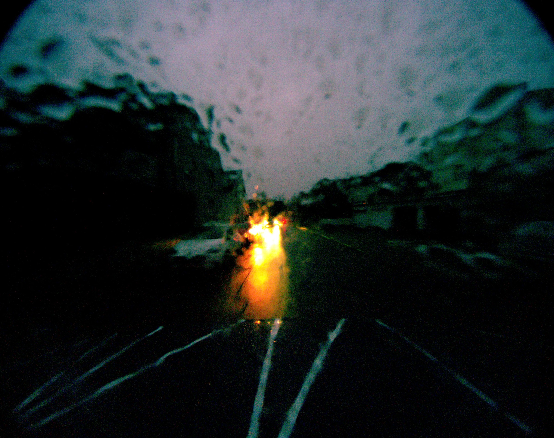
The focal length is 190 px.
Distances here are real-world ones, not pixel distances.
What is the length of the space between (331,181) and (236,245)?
146 feet

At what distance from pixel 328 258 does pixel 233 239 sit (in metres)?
4.00

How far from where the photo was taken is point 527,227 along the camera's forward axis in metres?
4.28

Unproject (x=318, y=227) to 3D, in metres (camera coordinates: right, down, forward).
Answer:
(5.05, 0.77, 24.34)

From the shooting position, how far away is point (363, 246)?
417 inches

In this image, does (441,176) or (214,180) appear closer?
(214,180)

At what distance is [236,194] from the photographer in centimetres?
2570

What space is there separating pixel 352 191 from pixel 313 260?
98.4 feet

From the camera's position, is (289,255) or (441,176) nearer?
(289,255)

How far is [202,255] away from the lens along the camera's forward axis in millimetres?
5637

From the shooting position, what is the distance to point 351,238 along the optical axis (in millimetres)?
14247

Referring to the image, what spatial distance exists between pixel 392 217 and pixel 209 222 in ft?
52.6

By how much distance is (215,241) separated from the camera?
6.19m

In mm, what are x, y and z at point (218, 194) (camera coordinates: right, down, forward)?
(-5986, -2705, 19566)

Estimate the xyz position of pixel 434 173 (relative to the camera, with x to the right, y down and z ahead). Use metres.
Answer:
(17.68, -5.37, 21.95)

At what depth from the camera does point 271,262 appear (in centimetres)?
737

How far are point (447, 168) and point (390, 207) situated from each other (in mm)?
9699

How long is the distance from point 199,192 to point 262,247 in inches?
281

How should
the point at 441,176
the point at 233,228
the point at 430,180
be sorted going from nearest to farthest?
the point at 233,228 → the point at 441,176 → the point at 430,180

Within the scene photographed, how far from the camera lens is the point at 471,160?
18605mm

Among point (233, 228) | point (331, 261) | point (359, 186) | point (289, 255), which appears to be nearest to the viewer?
point (331, 261)

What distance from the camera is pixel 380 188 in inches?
1121

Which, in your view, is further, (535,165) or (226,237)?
(226,237)
